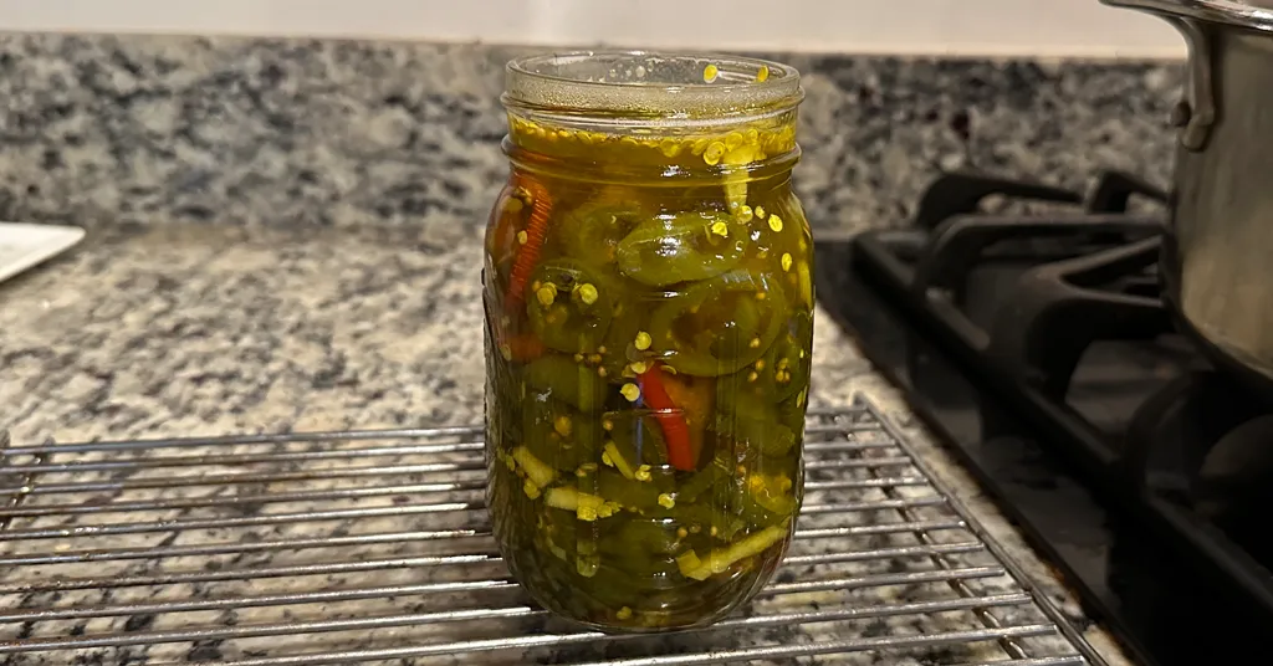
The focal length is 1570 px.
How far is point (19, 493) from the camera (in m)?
0.428
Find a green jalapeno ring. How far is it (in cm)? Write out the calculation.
Location: (683, 247)
Opposite edges: (619, 259), (746, 237)
Size in the image = √((746 − 619)² + (259 − 237)²) = 129 px
Real size ≈ 2.9 cm
Distance from the camera = focal length × real size ÷ size in the image = 1570 × 2.9 ÷ 129 = 35.3 cm
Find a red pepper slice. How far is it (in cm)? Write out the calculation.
Location: (531, 241)
Opposite edges: (515, 311), (538, 183)
Size in the image = √((538 − 515)² + (311 − 183)²) = 130 px
Real size ≈ 3.1 cm
Distance from the camera = focal length × real size ÷ size in the image = 1570 × 3.1 ÷ 130 = 37.4 cm
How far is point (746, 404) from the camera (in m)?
0.373
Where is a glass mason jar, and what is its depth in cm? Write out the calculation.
Location: (647, 333)
Opposite edges: (642, 628), (652, 57)
Size in the image = √((652 − 642)² + (628 − 57)²) = 571 px
Real size ≈ 13.4 cm
Distance from the camera = focal length × real size ÷ size in the image = 1570 × 13.4 ÷ 571 = 36.8 cm
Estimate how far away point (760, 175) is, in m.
0.368
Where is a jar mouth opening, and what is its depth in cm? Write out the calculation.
Location: (650, 85)
Opposite edges: (506, 82), (798, 87)
Size in the image = √((798 − 506)² + (87 − 82)²) = 292 px
Real size ≈ 6.8 cm
Distance from the camera = focal length × real size ÷ size in the image = 1570 × 6.8 ÷ 292 = 36.6 cm
